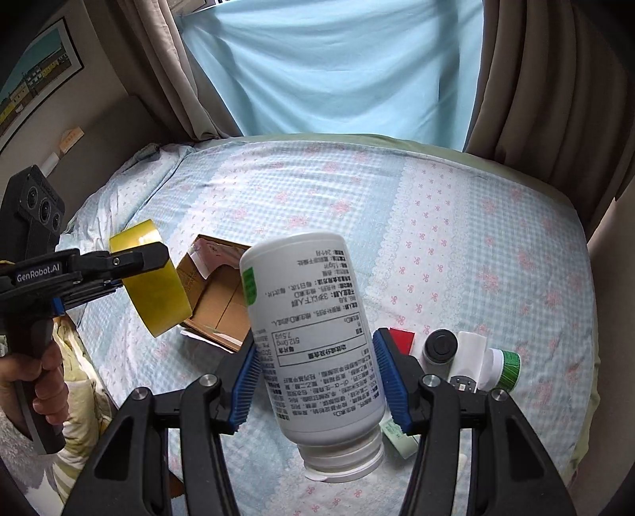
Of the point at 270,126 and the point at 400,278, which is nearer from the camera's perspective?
the point at 400,278

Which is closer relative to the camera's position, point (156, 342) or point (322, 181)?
point (156, 342)

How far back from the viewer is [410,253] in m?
0.458

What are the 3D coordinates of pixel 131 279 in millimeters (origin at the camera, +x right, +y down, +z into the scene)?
(-138, 6, 142)

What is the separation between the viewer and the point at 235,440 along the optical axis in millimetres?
339

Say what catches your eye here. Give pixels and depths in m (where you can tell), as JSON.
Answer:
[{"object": "pale tube", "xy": [397, 433]}, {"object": "red packet", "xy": [403, 337], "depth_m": 0.349}, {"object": "large white pill bottle", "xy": [314, 330], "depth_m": 0.082}, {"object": "tape roll", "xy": [157, 286], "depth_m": 0.156}, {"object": "green label", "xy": [496, 363], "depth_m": 0.268}, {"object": "box", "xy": [216, 298], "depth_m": 0.500}]

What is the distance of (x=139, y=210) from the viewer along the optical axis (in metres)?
0.787

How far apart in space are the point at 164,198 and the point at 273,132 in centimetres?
64.0

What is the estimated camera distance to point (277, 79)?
0.804 meters

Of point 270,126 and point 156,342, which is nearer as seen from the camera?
point 156,342

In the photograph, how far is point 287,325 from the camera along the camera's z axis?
8.3cm

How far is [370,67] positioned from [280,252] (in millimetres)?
936

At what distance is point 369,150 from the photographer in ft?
2.093

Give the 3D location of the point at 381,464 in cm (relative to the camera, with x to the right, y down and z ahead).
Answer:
(10.0, 30.3, 28.4)

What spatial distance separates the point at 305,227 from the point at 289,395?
0.490 metres

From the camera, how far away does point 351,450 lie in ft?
0.254

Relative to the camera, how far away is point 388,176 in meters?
0.576

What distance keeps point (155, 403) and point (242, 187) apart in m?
0.709
